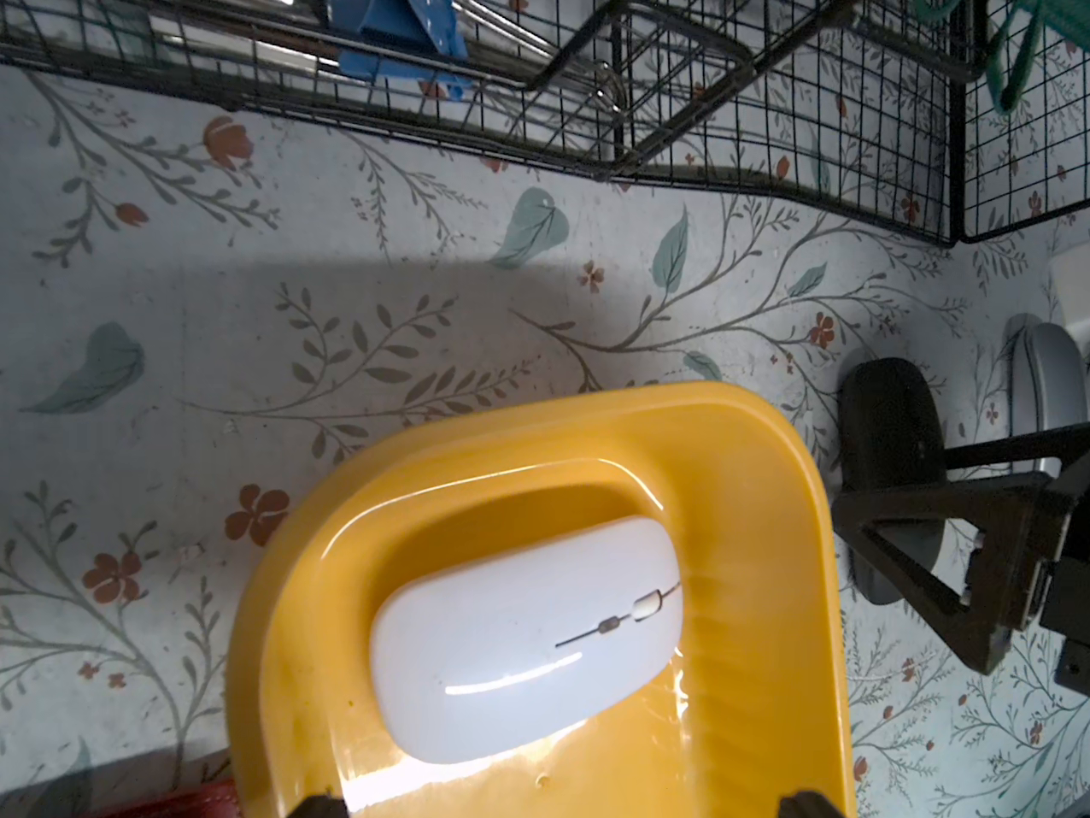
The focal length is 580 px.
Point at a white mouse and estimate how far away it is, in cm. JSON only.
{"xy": [518, 641], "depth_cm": 16.7}
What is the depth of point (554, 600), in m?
0.17
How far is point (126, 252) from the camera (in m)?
0.14
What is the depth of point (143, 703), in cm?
14.9
